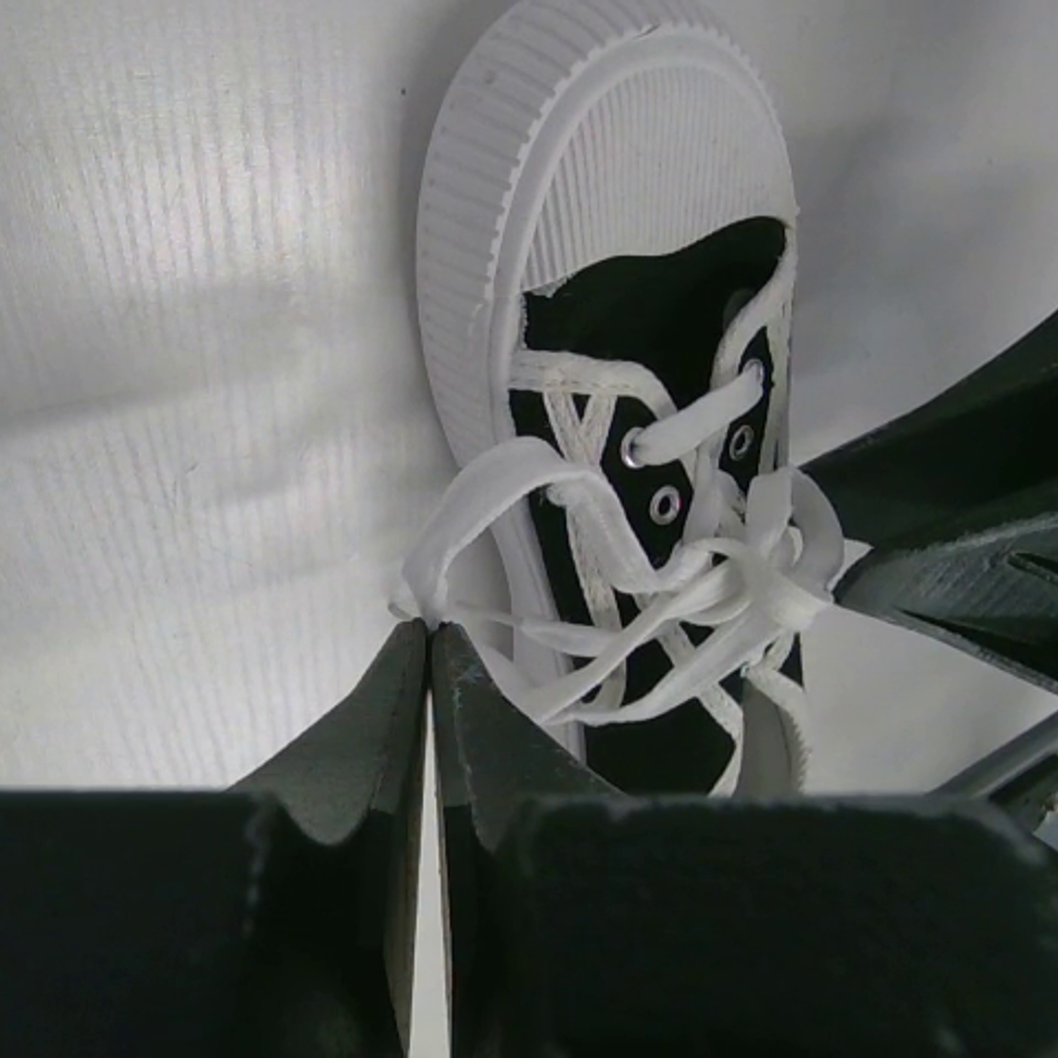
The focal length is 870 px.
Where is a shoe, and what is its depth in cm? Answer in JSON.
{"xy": [605, 210], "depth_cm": 16.4}
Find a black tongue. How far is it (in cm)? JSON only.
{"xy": [655, 314], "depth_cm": 18.2}
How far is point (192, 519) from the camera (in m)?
0.191
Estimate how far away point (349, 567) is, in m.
0.219
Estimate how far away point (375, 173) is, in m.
0.179
